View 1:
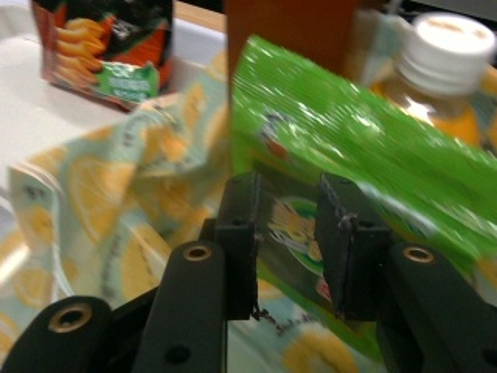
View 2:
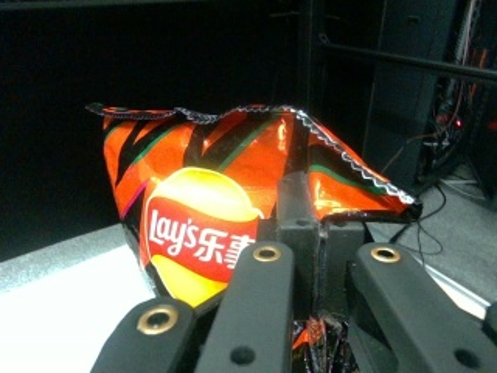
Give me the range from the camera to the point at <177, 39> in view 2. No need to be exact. ~45 inches
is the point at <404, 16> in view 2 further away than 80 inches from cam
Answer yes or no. no
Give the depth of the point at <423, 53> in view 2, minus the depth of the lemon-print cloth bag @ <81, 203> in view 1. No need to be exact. 48 inches
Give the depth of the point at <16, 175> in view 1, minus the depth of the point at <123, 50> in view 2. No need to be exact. -37 inches
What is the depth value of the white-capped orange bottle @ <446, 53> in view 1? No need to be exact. ~5 inches
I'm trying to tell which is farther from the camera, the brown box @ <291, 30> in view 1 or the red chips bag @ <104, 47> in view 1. the red chips bag
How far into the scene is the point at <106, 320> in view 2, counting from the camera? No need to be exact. ~18 inches
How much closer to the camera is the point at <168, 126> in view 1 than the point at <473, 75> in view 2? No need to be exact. 28 inches
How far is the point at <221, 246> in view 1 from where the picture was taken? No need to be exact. ~3 inches
